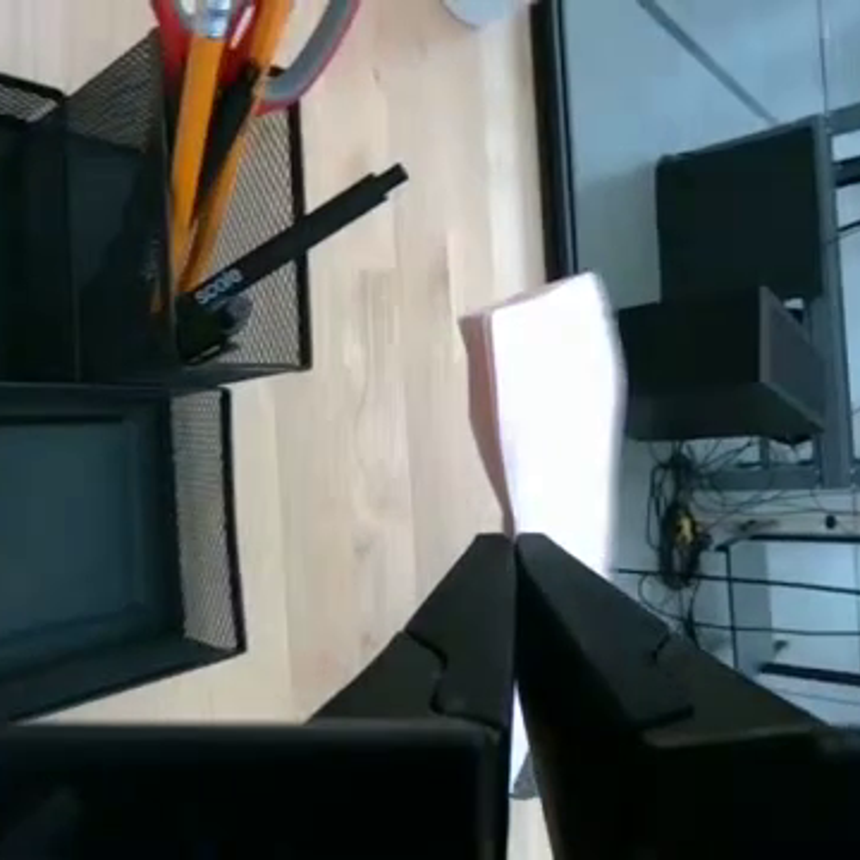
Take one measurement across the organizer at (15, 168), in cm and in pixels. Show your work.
Actual size ~ 10.1 cm
Edge pixels: (77, 91), (94, 382)
Size in pixels = sqrt((94 - 77)**2 + (382 - 91)**2) = 291 px
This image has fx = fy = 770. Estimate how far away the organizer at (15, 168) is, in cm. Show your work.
Depth = focal length * actual size / size in pixels = 770 * 10.1 / 291 = 26.7 cm
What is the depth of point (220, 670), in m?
0.344
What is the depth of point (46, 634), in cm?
28.2
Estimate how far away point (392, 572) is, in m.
0.432
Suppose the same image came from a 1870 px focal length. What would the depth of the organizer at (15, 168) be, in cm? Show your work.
Depth = focal length * actual size / size in pixels = 1870 * 10.1 / 291 = 64.9 cm
